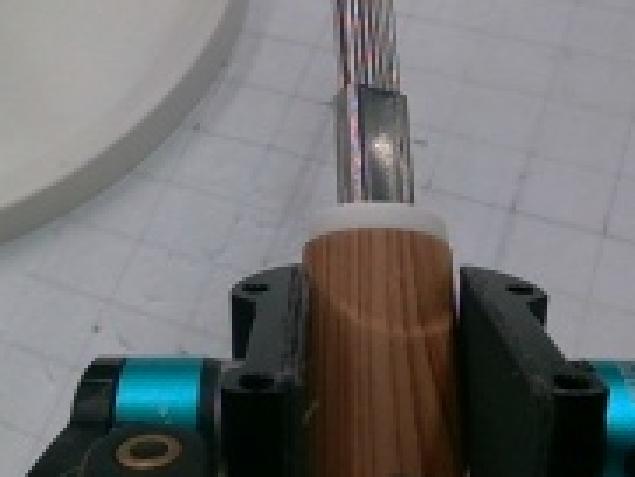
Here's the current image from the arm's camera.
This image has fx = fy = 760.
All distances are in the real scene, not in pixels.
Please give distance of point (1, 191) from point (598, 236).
Roughly 16.1 cm.

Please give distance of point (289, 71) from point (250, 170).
Roughly 3.7 cm.

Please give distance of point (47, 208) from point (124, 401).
Roughly 15.4 cm.

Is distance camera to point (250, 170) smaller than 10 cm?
Nope.

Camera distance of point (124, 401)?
The depth is 7.2 cm.

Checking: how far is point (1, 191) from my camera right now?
The camera is 21.0 cm from point (1, 191).

